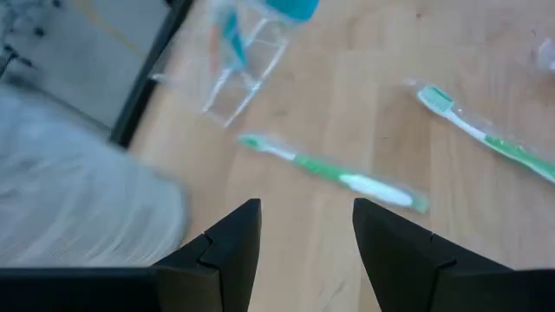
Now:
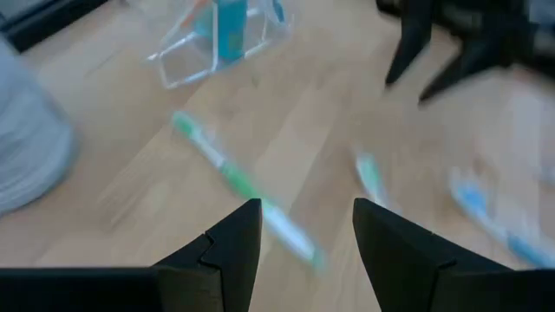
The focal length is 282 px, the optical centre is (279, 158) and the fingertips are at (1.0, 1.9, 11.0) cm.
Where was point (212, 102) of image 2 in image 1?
[264, 113]
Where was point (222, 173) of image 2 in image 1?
[298, 164]
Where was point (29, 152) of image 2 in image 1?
[157, 217]
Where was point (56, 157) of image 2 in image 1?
[176, 209]
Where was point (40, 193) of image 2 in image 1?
[177, 245]
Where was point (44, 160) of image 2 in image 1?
[170, 217]
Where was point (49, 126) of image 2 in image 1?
[160, 189]
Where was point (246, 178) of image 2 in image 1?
[319, 160]
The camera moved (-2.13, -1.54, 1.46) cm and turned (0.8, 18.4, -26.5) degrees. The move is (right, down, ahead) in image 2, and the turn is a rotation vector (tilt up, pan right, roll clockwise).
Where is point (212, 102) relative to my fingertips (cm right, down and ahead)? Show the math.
In image 1: (264, 113)
Lens distortion: small
Without the rotation = (264, 113) rotated by (-0.8, -18.4, 26.5) degrees = (195, 91)
Disparity in x = 195 - 212 = -17 px
Pixels from centre = 195 - 279 = -84 px
Depth = (focal length × move right - pixels from centre × move ahead) / disparity = (282 × (-2.13) - (-84) × 1.46) / (-17) = (-600.66 - (-122.64)) / (-17) = -478.02 / (-17) = 28.1 cm
Right of the camera = (x - centre x) × depth / focal length = (212 - 279) × 28.1 / 282 = -6.7 cm
Down from the camera = (y - centre y) × depth / focal length = (102 - 158) × 28.1 / 282 = -5.6 cm
From the fingertips = (right, down, depth) - fingertips = (-6.7, -5.6, 28.1) - (1.0, 1.9, 11.0) = (-7.7, -7.5, 17.1) cm
Is that point where the fingertips would close? no
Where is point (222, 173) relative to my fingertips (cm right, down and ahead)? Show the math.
In image 1: (298, 164)
Lens distortion: small
Without the rotation = (298, 164) rotated by (-0.8, -18.4, 26.5) degrees = (203, 155)
Disparity in x = 203 - 222 = -19 px
Pixels from centre = 203 - 279 = -76 px
Depth = (focal length × move right - pixels from centre × move ahead) / disparity = (282 × (-2.13) - (-76) × 1.46) / (-19) = (-600.66 - (-110.96)) / (-19) = -489.7 / (-19) = 25.8 cm
Right of the camera = (x - centre x) × depth / focal length = (222 - 279) × 25.8 / 282 = -5.2 cm
Down from the camera = (y - centre y) × depth / focal length = (173 - 158) × 25.8 / 282 = 1.4 cm
From the fingertips = (right, down, depth) - fingertips = (-5.2, 1.4, 25.8) - (1.0, 1.9, 11.0) = (-6.2, -0.5, 14.8) cm
Is that point where the fingertips would close? no
